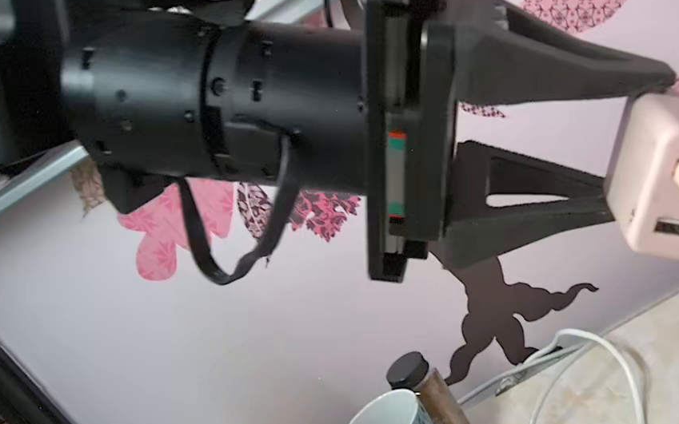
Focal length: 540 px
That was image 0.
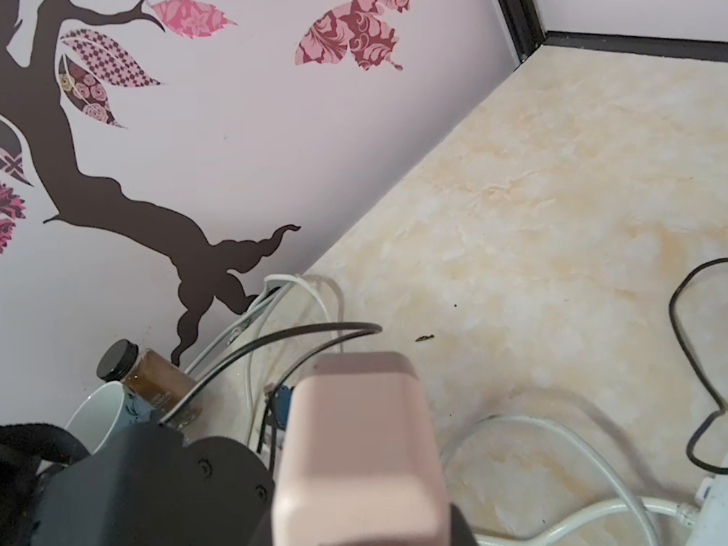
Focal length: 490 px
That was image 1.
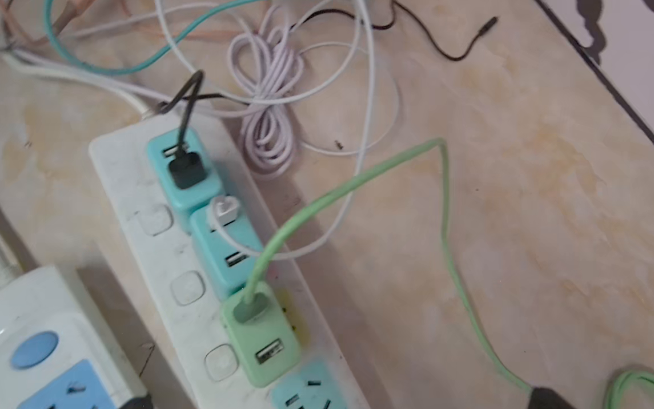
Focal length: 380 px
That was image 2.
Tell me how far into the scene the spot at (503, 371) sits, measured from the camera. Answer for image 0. 64.3cm.
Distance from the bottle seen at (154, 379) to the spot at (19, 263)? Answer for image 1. 19.3cm.
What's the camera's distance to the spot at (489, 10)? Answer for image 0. 18.3cm.
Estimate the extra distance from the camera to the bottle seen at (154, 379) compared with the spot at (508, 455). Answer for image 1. 16.9cm.
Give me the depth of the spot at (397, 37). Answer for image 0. 16.4cm.
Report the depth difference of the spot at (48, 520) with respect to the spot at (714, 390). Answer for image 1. -14.0cm.
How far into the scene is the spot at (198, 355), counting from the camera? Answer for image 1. 66.1cm.
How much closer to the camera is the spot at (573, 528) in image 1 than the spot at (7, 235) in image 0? 36.1cm.
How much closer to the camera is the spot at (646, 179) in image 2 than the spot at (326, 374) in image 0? 30.0cm.
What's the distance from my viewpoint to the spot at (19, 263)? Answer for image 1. 52.3cm.
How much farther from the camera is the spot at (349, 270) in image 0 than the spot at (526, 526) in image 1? 32.3cm.
